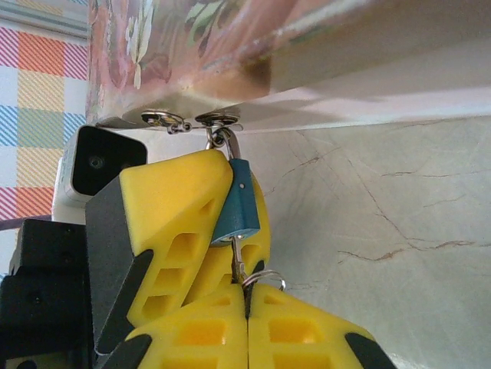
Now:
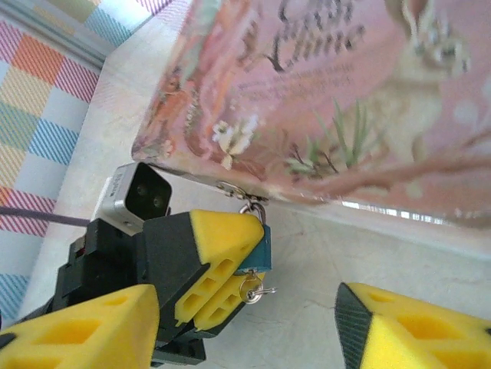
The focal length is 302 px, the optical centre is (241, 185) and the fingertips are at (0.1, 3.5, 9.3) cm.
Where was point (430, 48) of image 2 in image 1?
out of view
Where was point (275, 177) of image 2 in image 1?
[179, 63]
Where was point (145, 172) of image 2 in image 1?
[96, 138]
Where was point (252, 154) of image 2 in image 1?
[155, 43]
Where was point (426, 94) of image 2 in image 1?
out of view
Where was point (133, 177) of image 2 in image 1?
[76, 149]
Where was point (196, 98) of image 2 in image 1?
[109, 7]
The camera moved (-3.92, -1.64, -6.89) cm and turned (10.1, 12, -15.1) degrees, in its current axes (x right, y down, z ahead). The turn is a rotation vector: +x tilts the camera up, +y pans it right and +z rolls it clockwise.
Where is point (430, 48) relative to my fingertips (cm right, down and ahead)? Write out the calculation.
In image 1: out of view, so can't triangulate
Estimated depth: about 10.5 cm
Right of the camera = (x - centre x) * depth / focal length = (430 - 241) * 10.5 / 302 = 6.6 cm
Down from the camera = (y - centre y) * depth / focal length = (48 - 185) * 10.5 / 302 = -4.8 cm
From the fingertips = (right, down, depth) - fingertips = (6.6, -4.8, 10.5) - (0.1, 3.5, 9.3) = (6.5, -8.3, 1.2) cm
Between the fingers? no
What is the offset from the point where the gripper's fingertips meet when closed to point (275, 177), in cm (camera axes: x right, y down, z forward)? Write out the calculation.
In image 1: (179, 63)
Lens distortion: small
With the camera's turn undone = (179, 63) rotated by (-10.1, -12, 15.1) degrees = (144, 96)
Shift in x = 144 - 275 = -131 px
Pixels from centre = 144 - 241 = -97 px
Depth = (focal length * move right - pixels from centre * move ahead) / shift = (302 * (-3.92) - (-97) * (-6.89)) / (-131) = (-1183.84 - 668.33) / (-131) = -1852.17 / (-131) = 14.1 cm
Right of the camera = (x - centre x) * depth / focal length = (275 - 241) * 14.1 / 302 = 1.6 cm
Down from the camera = (y - centre y) * depth / focal length = (177 - 185) * 14.1 / 302 = -0.4 cm
From the fingertips = (right, down, depth) - fingertips = (1.6, -0.4, 14.1) - (0.1, 3.5, 9.3) = (1.5, -3.9, 4.8) cm
Between the fingers? no
